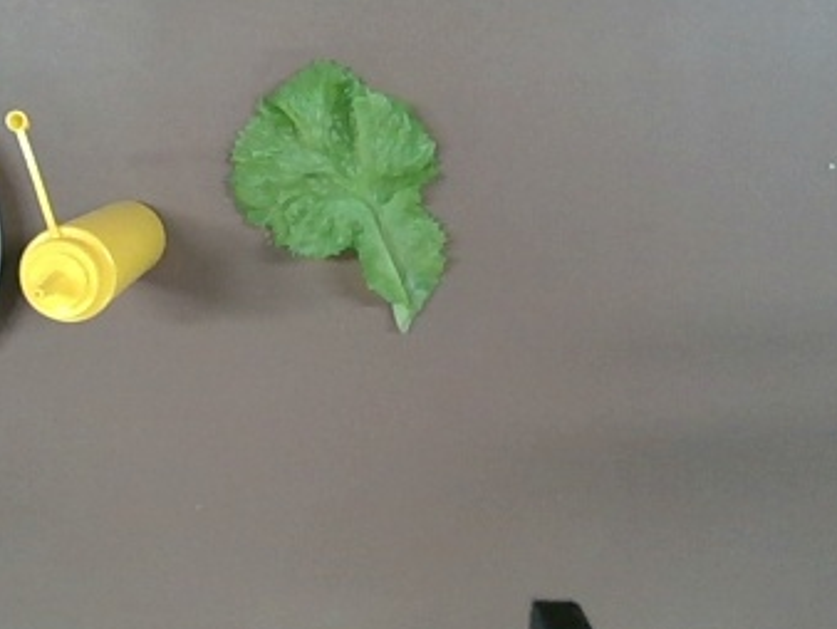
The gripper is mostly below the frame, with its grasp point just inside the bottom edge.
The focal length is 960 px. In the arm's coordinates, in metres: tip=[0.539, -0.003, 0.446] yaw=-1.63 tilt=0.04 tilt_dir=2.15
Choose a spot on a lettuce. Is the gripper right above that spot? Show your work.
Lettuce: pixel (345, 182)
Where the gripper would land: (317, 271)
Error right in the picture ≈ 0.018 m
Error up in the picture ≈ 0.057 m
Picture right, in the arm's axes = (cos(yaw), sin(yaw)) = (cos(-1.63), sin(-1.63)) = (-0.059, -0.998)
Picture up, in the arm's axes = (-sin(yaw), cos(yaw)) = (0.998, -0.059)
Move = error right · picture right + error up · picture up = 0.018 · (-0.059, -0.998) + 0.057 · (0.998, -0.059) = (0.056, -0.021) m
Target = tip + move = (0.539, -0.003) + (0.056, -0.021) = (0.595, -0.024) m
Length of the move = √(0.056² + (-0.021)²) = 0.060 m
Lined up (within 0.02 m)? 0.060 ≥ 0.02, so no
